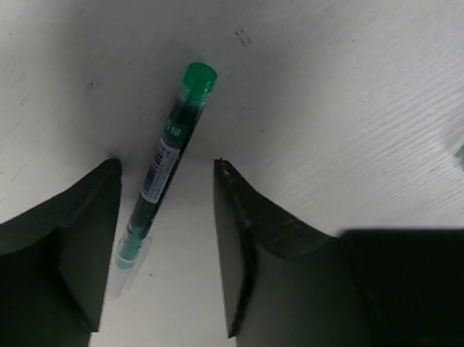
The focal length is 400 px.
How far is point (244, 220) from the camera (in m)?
0.087
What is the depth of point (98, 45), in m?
0.115
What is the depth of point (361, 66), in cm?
12.6
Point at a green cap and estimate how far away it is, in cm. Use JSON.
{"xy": [200, 78], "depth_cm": 11.9}
